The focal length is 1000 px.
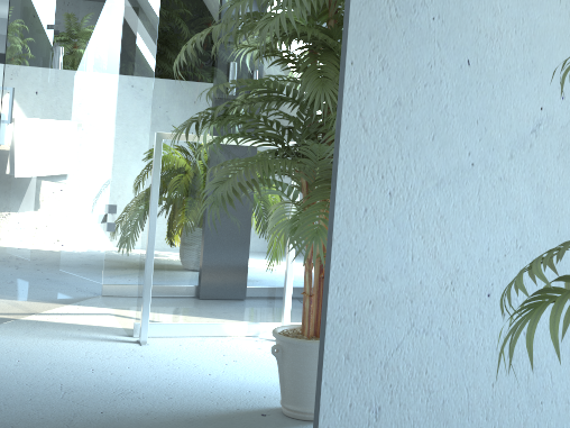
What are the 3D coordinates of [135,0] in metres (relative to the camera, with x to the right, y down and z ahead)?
(-0.29, -0.41, 1.94)

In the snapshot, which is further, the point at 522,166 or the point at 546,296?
the point at 522,166

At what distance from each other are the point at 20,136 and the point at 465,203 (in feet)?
3.07

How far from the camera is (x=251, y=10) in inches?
79.1

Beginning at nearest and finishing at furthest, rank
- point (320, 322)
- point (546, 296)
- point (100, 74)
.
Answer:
1. point (546, 296)
2. point (100, 74)
3. point (320, 322)

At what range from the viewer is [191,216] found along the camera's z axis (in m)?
2.01

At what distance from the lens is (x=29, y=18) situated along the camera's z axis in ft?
6.18

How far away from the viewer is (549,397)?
2.29m

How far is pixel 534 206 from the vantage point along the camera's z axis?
2.23 m

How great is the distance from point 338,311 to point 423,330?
0.68 ft

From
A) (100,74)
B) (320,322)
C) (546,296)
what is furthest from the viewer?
(320,322)

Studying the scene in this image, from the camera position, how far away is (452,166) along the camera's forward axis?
2.16 metres

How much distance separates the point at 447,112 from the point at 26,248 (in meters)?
0.91

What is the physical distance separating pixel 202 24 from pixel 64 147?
359 millimetres

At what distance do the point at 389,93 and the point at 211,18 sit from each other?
1.34 feet

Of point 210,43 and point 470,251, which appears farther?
point 470,251

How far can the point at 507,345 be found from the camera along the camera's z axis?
7.36 ft

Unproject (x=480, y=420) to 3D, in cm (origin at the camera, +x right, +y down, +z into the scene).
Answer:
(44, 46, 224)

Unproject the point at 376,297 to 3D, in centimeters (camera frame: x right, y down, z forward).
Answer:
(20, 18, 213)

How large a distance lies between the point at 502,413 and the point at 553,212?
1.54 feet

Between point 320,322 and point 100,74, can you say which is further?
point 320,322

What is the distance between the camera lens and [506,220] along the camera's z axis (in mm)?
2213

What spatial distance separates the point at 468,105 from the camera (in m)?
2.16
